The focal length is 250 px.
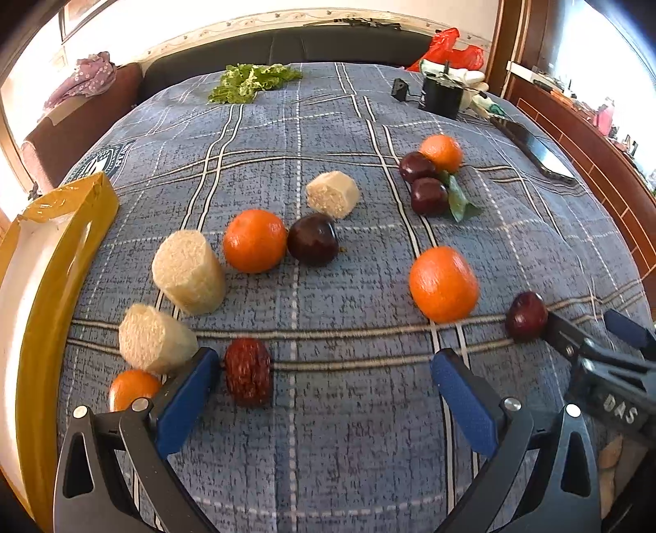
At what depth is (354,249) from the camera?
14.6cm

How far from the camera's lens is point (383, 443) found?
0.090 metres

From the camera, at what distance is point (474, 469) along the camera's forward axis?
7.8 centimetres

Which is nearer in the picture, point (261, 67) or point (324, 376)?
point (324, 376)

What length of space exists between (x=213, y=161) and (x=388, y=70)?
43.1cm

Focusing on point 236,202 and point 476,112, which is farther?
point 476,112

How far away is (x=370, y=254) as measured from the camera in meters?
0.144

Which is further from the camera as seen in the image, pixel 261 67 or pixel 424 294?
pixel 261 67

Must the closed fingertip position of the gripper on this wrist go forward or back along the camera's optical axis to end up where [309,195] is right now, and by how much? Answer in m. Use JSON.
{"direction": "forward", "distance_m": 0.021}

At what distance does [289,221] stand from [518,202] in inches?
7.10

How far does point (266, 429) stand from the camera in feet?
0.305

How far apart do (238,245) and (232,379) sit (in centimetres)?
6.3

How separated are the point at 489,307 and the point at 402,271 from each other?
0.191 ft

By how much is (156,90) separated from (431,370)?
1745 millimetres

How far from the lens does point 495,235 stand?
154mm

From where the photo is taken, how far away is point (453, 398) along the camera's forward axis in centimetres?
8.4

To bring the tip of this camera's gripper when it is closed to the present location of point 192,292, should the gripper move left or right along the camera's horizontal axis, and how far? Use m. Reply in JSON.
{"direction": "left", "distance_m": 0.062}

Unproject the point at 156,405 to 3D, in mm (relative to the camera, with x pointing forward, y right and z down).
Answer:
(62, -57, 44)

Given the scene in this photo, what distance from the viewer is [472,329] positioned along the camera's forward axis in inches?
4.62

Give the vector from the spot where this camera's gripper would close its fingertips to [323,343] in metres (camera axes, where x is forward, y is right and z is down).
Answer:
(-0.015, -0.001, -0.003)

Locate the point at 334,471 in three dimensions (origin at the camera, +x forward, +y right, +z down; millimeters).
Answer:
(83, 3, 83)

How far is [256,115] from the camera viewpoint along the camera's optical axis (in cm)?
23.7

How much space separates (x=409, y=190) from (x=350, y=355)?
0.131 m

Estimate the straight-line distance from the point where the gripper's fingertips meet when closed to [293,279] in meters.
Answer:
0.037

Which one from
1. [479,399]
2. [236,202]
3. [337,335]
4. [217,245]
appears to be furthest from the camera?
[236,202]

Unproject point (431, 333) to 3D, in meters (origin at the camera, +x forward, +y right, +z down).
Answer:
(0.118, 0.053, 0.029)

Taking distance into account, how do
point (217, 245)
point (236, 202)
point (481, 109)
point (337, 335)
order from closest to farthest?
point (337, 335) < point (217, 245) < point (236, 202) < point (481, 109)
